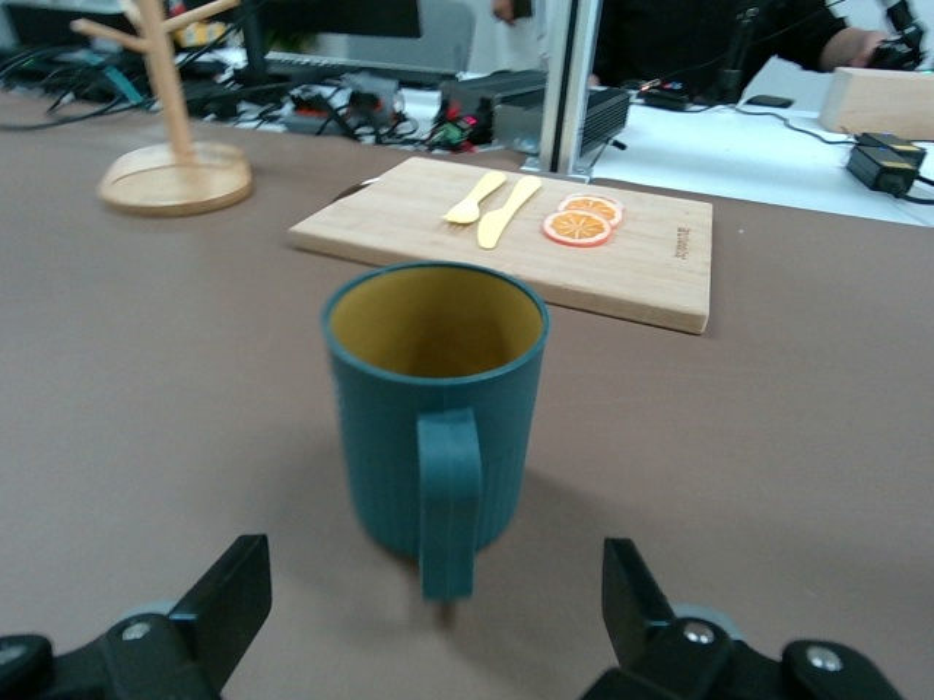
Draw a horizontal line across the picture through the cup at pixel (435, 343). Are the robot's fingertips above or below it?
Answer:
Below.
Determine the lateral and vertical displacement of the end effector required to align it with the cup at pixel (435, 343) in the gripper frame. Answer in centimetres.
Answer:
Left 0.6 centimetres and up 6.0 centimetres.
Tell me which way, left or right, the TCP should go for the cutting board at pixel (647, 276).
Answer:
Right.
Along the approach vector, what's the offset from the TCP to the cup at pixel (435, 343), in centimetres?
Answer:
Approximately 10.0 centimetres.
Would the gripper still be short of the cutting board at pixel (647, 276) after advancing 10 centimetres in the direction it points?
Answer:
Yes.
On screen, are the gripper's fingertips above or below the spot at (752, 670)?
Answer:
Above.
